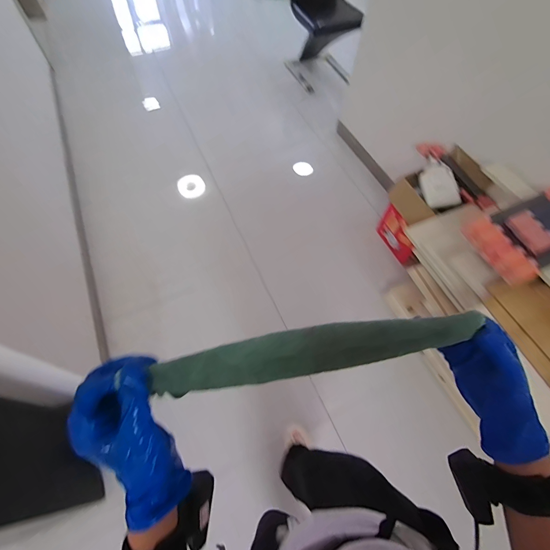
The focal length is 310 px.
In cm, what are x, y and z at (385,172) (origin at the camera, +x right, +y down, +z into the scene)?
(70.9, -65.5, 199.9)

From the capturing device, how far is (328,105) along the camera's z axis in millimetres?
2430

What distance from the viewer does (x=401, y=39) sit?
4.475ft

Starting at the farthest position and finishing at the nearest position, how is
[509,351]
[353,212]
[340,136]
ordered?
1. [340,136]
2. [353,212]
3. [509,351]

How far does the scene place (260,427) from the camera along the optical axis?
1365 mm

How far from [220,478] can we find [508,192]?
1585mm

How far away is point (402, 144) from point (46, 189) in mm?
1859

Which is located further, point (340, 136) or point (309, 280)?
point (340, 136)

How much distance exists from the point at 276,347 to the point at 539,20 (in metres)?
1.272

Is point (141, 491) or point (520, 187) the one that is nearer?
point (141, 491)

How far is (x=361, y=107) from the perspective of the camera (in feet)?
6.444

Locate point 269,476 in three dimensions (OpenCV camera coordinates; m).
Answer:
(-0.021, 0.836, 1.290)

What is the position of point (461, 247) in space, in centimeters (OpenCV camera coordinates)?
(67.9, -9.9, 113.2)

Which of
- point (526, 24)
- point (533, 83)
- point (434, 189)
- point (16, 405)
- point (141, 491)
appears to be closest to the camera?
point (141, 491)

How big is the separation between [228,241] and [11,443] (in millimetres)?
1192

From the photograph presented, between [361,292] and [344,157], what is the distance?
4.367 feet

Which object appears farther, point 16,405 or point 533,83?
point 533,83

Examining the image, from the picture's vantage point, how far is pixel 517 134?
1231 mm

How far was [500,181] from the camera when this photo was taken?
1.230m

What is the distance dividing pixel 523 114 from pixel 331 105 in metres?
1.519

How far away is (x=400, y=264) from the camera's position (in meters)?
1.723

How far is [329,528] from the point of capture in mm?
403

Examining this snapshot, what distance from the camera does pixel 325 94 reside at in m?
2.491
